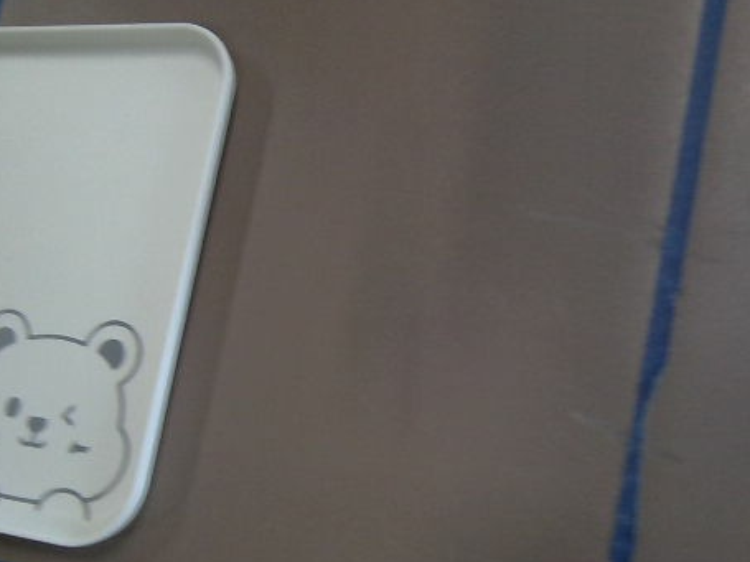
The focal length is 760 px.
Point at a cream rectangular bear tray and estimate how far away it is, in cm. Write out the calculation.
Pixel: (60, 206)
Endpoints: (72, 27), (72, 546)
Apparent span = 546 - 27 = 519 px
True span ≈ 28.2 cm
Distance from the camera = focal length · true span / apparent span = 760 · 28.2 / 519 = 41.3 cm
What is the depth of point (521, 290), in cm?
33.9
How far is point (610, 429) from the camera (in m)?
0.32
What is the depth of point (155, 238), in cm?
38.6
